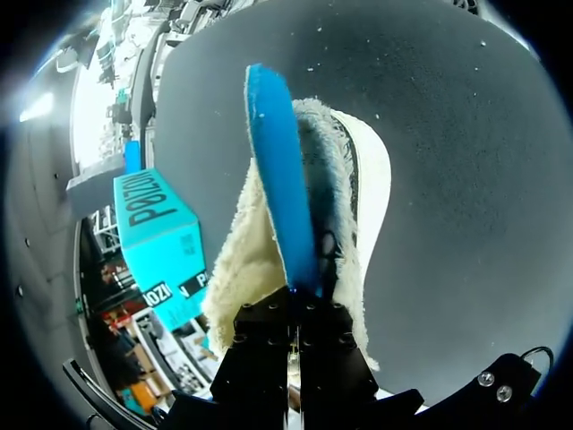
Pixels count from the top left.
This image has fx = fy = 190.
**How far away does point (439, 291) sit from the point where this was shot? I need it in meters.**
roughly 0.100 meters

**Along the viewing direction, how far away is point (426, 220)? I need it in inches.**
roughly 3.9 inches

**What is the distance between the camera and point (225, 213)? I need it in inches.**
roughly 9.7 inches

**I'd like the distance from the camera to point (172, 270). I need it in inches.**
roughly 11.9 inches

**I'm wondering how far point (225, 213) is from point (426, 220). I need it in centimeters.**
roughly 23.0 centimeters

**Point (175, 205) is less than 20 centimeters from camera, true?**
no

